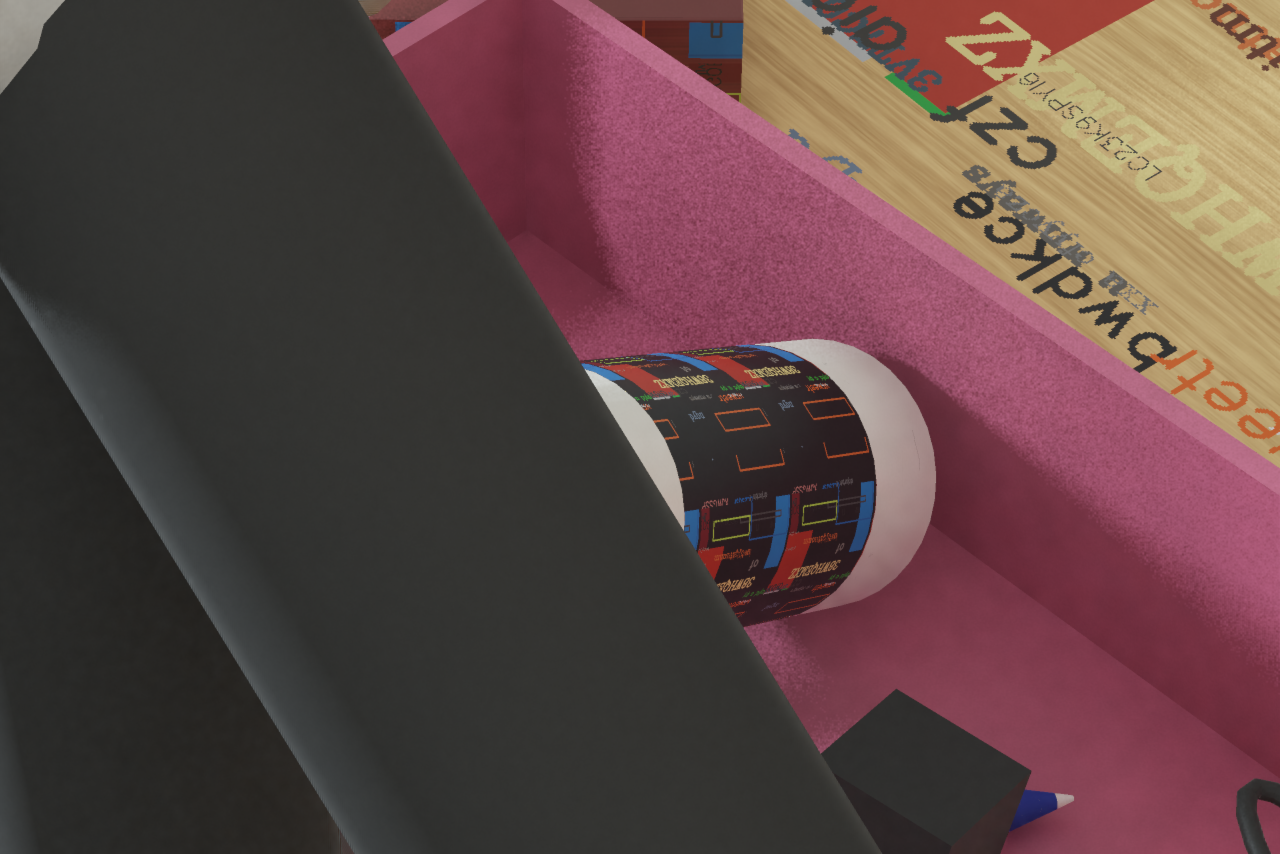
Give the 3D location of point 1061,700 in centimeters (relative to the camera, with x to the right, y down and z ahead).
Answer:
(13.6, 8.8, 123.5)

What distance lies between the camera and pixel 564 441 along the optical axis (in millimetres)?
499

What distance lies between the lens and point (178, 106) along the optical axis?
1.600 feet

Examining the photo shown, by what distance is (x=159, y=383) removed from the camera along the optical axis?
49.2 centimetres

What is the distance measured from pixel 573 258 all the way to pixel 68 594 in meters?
0.81

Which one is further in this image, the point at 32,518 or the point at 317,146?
the point at 32,518

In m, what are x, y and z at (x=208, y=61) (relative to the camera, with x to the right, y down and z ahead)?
(-0.055, -0.047, 0.489)

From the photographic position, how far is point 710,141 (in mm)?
1268

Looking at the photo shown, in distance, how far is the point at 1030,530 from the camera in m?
1.25

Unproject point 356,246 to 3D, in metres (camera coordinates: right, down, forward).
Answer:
(-0.036, -0.023, 0.491)

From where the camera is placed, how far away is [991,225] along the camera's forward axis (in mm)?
1395

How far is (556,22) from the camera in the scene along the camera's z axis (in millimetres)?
1300

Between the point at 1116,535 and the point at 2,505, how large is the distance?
0.69 metres

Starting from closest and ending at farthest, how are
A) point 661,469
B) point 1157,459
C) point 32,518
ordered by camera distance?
point 32,518 → point 661,469 → point 1157,459

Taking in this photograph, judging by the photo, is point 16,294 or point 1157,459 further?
point 1157,459

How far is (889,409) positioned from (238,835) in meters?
0.61

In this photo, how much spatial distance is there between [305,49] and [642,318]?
2.824 ft

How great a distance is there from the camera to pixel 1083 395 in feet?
3.89

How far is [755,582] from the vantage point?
114.4 centimetres

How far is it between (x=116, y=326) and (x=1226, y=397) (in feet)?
2.90

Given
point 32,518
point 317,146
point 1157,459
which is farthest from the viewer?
point 1157,459

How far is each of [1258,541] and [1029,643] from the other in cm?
11.7
